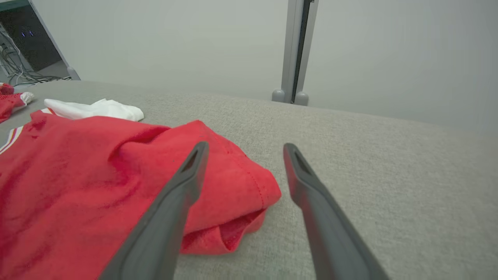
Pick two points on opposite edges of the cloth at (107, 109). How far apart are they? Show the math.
Actual size ≈ 12.1 cm
Endpoints: (49, 108), (141, 110)
Apparent size = √((141 − 49)² + (110 − 108)²) = 92 px
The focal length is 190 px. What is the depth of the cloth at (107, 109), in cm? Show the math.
Distance = focal length × actual size ÷ apparent size = 190 × 12.1 ÷ 92 = 25.0 cm
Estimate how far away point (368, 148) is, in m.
0.213
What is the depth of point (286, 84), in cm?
56.1
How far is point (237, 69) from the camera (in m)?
0.575
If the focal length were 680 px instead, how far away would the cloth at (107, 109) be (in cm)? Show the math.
Distance = focal length × actual size ÷ apparent size = 680 × 12.1 ÷ 92 = 89.4 cm
